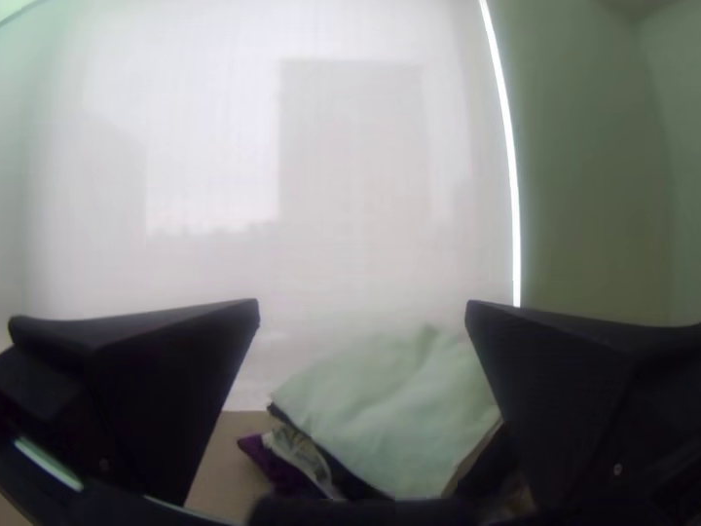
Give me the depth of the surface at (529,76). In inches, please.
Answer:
24.5 inches
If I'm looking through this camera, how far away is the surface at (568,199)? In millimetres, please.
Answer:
599 millimetres
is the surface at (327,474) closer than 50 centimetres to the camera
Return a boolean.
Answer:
true
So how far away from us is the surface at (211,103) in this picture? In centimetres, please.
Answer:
65.5 centimetres
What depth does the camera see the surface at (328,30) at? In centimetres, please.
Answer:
66.8 centimetres
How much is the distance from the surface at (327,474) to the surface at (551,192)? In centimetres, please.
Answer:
69.9 centimetres
